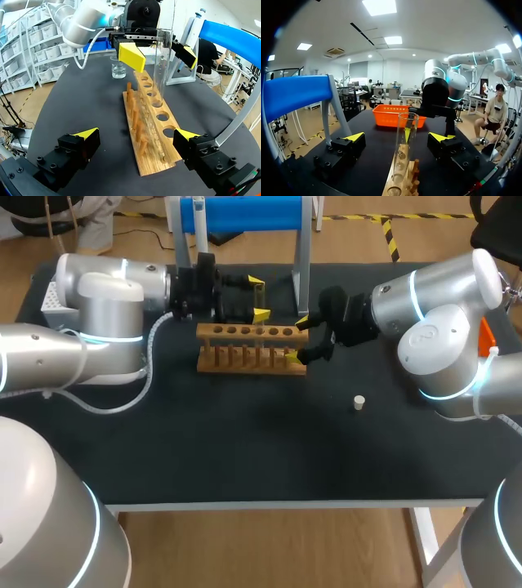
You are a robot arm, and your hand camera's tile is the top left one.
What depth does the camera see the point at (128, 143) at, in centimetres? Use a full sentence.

The camera is separated from the point at (128, 143) by 21 centimetres.

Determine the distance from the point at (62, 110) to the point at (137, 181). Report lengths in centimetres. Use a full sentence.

The point at (62, 110) and the point at (137, 181) are 28 centimetres apart.

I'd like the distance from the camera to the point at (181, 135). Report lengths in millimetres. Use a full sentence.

The point at (181, 135) has a depth from the camera of 90 millimetres.

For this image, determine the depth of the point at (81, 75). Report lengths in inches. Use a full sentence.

From the viewpoint of this photo, the point at (81, 75) is 18 inches away.

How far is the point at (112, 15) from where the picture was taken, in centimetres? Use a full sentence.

The depth of the point at (112, 15) is 22 centimetres.

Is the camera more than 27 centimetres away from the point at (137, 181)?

no

